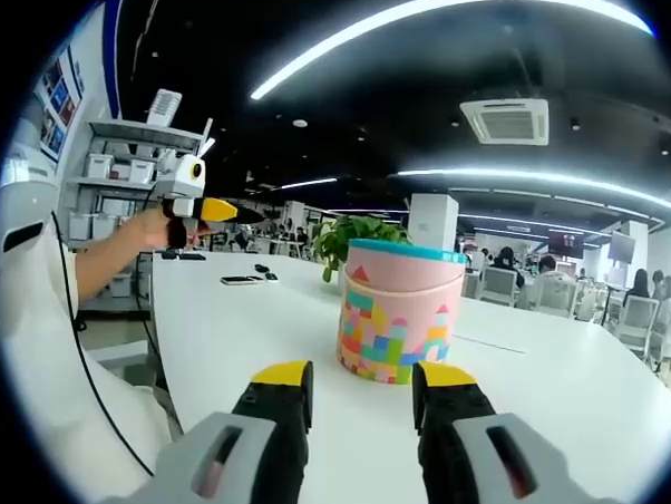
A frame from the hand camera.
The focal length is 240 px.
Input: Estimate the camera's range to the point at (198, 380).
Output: The depth is 23.1 centimetres.
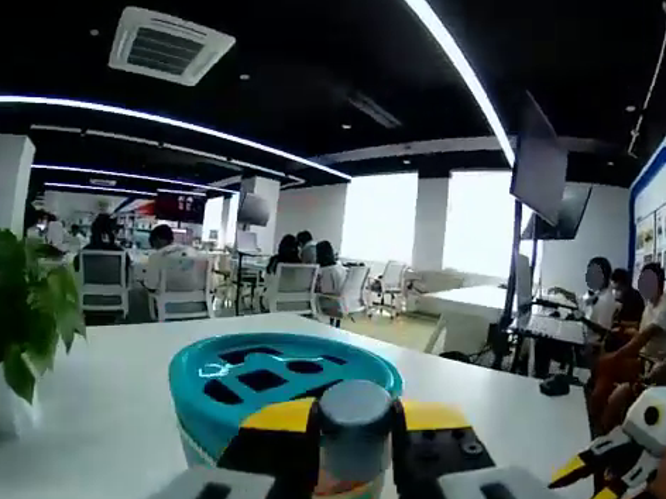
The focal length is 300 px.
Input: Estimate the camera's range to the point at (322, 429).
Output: The depth is 10.2 centimetres.
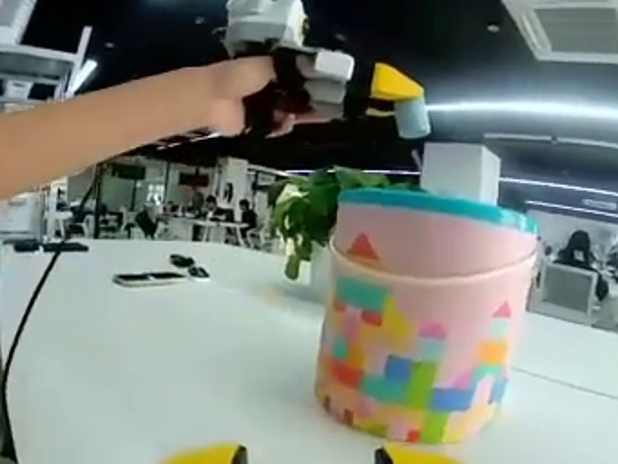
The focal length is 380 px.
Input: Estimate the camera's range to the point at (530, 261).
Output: The depth is 28.4 centimetres.
